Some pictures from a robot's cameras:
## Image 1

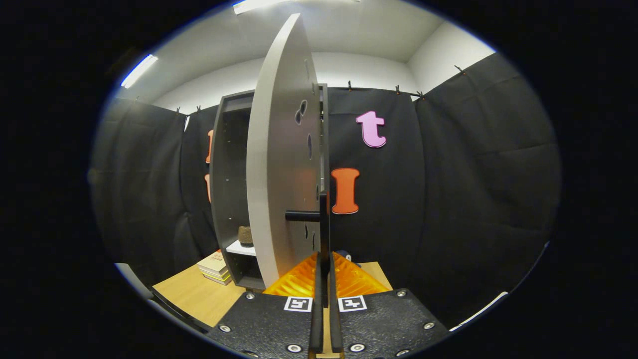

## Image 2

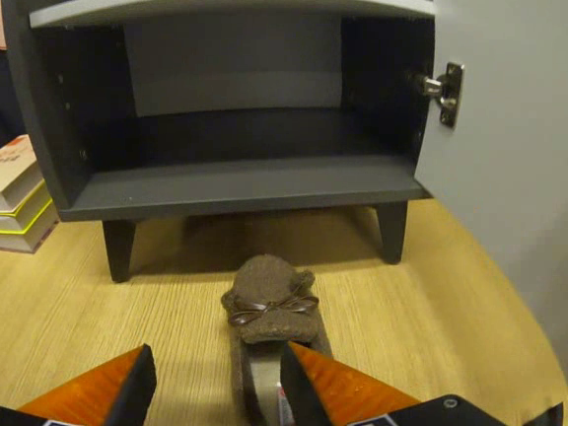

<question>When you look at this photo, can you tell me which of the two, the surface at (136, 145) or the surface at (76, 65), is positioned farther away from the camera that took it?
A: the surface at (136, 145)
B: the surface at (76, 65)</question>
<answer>A: the surface at (136, 145)</answer>
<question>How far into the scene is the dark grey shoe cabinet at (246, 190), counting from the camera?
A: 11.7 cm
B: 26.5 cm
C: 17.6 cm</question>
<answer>B: 26.5 cm</answer>
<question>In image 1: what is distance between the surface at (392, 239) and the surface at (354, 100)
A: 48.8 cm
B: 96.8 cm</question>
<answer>B: 96.8 cm</answer>
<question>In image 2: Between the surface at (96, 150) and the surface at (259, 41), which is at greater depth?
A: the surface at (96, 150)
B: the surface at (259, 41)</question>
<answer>B: the surface at (259, 41)</answer>
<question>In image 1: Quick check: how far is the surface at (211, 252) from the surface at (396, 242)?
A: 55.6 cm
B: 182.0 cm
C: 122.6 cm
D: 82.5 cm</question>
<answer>C: 122.6 cm</answer>
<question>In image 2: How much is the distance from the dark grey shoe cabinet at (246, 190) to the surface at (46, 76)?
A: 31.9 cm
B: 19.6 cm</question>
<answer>B: 19.6 cm</answer>
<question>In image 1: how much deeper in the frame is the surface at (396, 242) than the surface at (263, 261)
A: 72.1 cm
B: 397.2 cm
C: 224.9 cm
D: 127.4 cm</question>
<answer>A: 72.1 cm</answer>
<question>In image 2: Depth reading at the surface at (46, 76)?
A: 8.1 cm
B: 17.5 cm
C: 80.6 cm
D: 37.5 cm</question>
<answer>B: 17.5 cm</answer>
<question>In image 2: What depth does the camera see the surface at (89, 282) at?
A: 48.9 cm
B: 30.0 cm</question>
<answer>B: 30.0 cm</answer>
